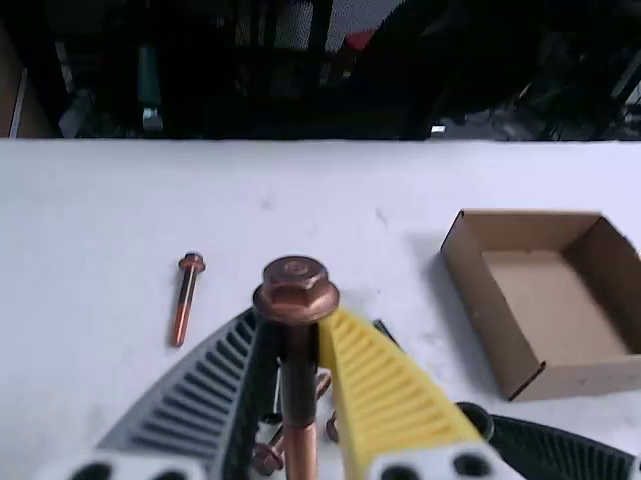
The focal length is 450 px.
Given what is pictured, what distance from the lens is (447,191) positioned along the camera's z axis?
0.48 meters

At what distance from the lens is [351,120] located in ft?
2.28

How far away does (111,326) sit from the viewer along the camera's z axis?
0.31 m

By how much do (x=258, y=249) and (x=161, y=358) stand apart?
119 mm

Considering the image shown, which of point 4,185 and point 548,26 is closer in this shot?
point 4,185

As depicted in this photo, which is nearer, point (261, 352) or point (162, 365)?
point (261, 352)

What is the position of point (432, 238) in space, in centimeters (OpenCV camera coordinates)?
(10.3, -0.1, 42.4)

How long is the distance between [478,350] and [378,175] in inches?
8.22

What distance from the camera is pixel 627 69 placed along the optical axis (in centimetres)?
236.8

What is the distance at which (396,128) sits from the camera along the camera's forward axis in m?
0.72

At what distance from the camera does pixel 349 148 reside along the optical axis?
19.63 inches

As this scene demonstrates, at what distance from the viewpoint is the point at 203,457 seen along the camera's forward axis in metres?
0.08

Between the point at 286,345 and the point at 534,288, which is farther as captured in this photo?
the point at 534,288

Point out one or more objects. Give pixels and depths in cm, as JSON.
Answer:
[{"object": "box", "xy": [551, 301], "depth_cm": 39.3}, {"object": "copper bolt", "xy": [297, 288], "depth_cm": 11.1}]

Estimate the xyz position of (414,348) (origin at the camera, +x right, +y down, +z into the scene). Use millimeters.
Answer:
(69, 82, 339)

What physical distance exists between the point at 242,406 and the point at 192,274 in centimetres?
26.2

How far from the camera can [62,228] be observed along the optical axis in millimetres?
363

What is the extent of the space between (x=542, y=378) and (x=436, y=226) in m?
0.18
